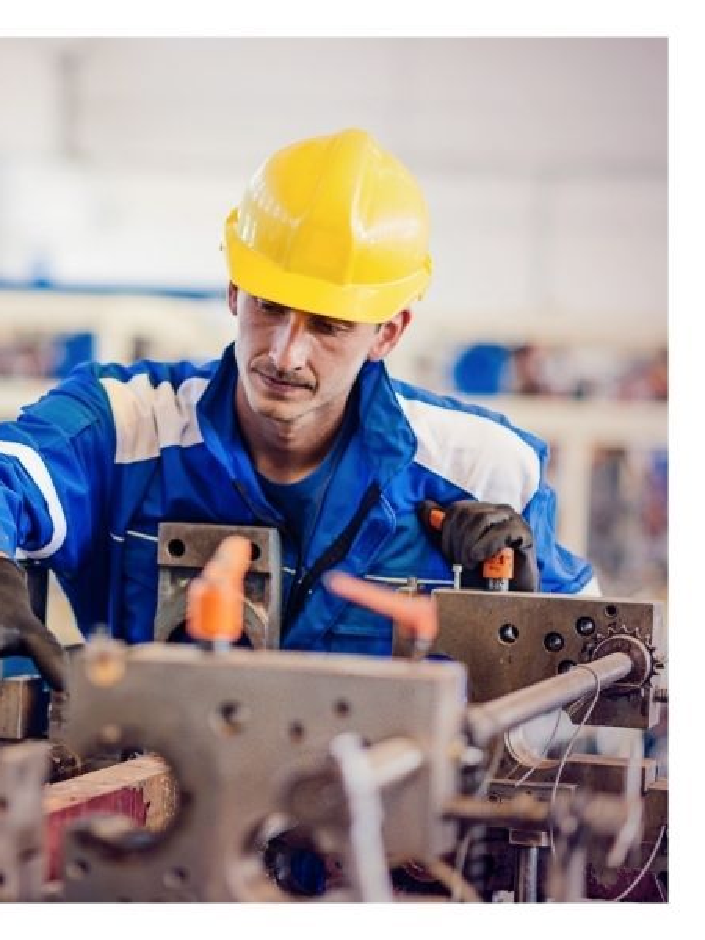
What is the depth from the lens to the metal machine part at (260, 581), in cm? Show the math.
Edge pixels: (157, 586), (281, 586)
Actual size across the line of sight ≈ 12.8 cm
Size in pixels = 281 − 157 = 124 px
Focal length ≈ 2340 px
Distance from the camera = focal length × actual size ÷ size in pixels = 2340 × 12.8 ÷ 124 = 241.5 cm
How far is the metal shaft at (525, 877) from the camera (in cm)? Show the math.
Edge pixels: (528, 846), (526, 903)
Actual size across the line of sight ≈ 5.2 cm
Size in pixels = √((528 − 526)² + (903 − 846)²) = 57 px
Distance from the camera = focal length × actual size ÷ size in pixels = 2340 × 5.2 ÷ 57 = 213.5 cm
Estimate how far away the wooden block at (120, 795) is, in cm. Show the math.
Edge pixels: (45, 849), (174, 783)
Actual size across the line of sight ≈ 13.1 cm
Size in pixels = √((174 − 45)² + (849 − 783)²) = 145 px
Distance from the camera = focal length × actual size ÷ size in pixels = 2340 × 13.1 ÷ 145 = 211.4 cm
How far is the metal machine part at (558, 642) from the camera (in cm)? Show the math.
Edge pixels: (437, 651), (662, 667)
Actual size across the line of sight ≈ 22.2 cm
Size in pixels = √((662 − 437)² + (667 − 651)²) = 226 px
Distance from the camera = focal length × actual size ÷ size in pixels = 2340 × 22.2 ÷ 226 = 229.9 cm
